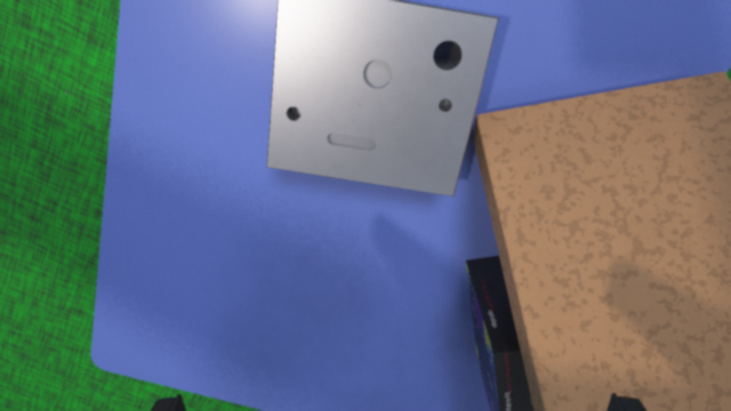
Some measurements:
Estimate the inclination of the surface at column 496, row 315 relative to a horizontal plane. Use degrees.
Roughly 90°.

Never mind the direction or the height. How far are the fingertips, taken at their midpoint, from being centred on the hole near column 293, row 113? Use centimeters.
Roughly 5.5 centimetres.

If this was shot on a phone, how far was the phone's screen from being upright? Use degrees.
Roughly 66°.

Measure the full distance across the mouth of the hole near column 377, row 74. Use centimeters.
Roughly 1.1 centimetres.

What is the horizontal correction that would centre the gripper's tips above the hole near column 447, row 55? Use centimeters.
Roughly 6.5 centimetres.

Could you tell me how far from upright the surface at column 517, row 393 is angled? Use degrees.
Roughly 90°.

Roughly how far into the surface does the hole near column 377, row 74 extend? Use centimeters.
Roughly 0.4 centimetres.

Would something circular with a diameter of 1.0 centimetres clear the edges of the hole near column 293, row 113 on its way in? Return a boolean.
False

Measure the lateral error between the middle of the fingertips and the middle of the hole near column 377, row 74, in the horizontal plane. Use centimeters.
Roughly 5.5 centimetres.

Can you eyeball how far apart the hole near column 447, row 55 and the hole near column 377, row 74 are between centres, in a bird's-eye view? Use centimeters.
Roughly 2.7 centimetres.

